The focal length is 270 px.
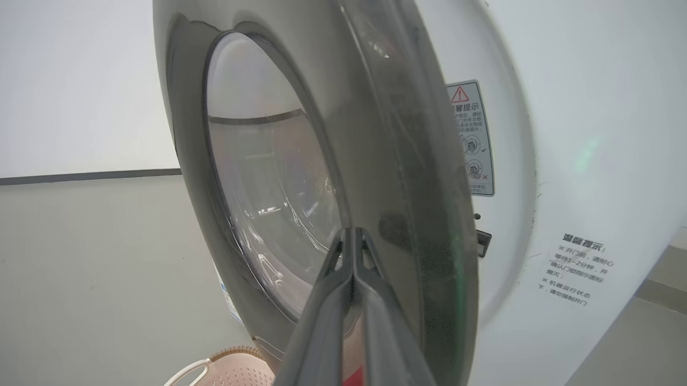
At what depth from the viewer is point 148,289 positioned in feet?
2.432

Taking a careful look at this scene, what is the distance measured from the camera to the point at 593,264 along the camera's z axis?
14.4cm

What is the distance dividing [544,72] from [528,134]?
0.035 metres

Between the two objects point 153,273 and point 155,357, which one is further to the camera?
point 153,273

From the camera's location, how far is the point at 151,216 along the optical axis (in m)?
1.085

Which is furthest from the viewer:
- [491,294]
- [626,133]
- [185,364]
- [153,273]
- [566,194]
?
[153,273]

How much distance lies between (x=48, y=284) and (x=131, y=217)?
1.258 ft

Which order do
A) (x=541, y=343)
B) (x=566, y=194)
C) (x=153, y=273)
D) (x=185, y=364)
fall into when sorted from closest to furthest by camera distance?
(x=566, y=194), (x=541, y=343), (x=185, y=364), (x=153, y=273)

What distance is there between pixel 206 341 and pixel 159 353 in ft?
0.325

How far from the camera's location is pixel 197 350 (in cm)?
58.8

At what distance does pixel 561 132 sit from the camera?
135 millimetres

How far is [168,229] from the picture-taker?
39.83 inches

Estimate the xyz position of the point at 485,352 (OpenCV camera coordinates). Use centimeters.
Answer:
(12.3, 13.7, 21.7)

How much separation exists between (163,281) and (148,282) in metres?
0.045

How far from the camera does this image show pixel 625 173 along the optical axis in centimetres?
12.3

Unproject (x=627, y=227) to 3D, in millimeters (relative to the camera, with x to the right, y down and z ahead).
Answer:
(150, 19, 129)

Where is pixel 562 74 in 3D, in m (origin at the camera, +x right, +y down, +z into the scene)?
(0.111, -0.059, 0.127)

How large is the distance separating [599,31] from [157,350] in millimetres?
841

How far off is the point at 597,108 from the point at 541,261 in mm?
98

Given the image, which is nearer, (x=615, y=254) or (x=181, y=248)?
(x=615, y=254)

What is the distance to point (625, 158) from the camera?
12.2 centimetres

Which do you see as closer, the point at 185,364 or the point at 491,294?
the point at 491,294

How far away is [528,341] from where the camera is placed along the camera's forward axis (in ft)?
0.606
